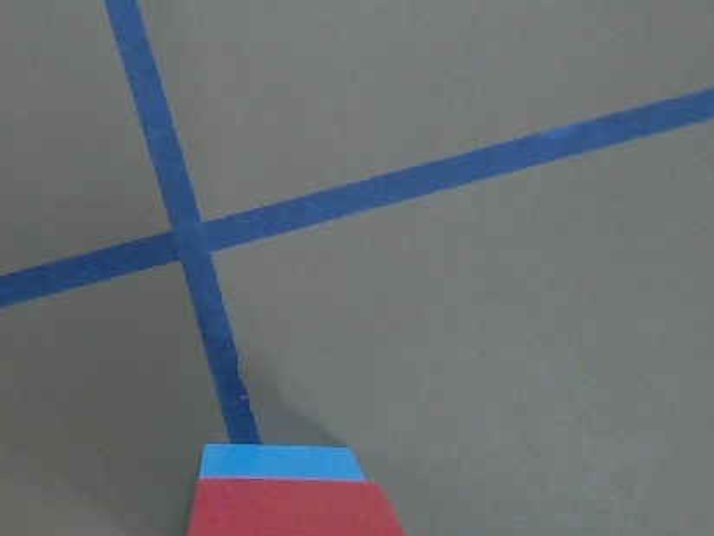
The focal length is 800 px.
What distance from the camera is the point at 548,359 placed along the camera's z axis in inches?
11.04

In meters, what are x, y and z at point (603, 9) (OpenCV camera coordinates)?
(0.081, -0.086, 0.276)

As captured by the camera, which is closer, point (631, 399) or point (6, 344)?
point (6, 344)

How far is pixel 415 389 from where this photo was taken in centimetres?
27.5

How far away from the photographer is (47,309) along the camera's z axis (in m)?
0.257

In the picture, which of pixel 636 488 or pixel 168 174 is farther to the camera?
pixel 636 488

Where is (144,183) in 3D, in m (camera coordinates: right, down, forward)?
(-0.069, -0.028, 0.259)

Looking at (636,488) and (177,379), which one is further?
(636,488)

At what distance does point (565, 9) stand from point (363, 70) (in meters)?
0.070

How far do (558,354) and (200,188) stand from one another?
13.4 centimetres

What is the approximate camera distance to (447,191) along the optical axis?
10.73 inches

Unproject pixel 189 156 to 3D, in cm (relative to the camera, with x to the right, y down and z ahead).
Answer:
(-5.5, -3.6, 26.0)

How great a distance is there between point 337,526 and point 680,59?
19.5cm

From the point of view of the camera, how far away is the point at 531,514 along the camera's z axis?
28.3 cm

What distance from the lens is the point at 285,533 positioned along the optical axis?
18.3 centimetres

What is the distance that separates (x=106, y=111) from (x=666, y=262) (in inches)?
7.66

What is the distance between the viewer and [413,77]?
26.9 centimetres

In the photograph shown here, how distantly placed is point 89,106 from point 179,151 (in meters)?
0.032

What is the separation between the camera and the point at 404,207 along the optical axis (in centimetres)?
27.1

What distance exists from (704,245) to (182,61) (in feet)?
0.612

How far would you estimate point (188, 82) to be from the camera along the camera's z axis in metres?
0.259
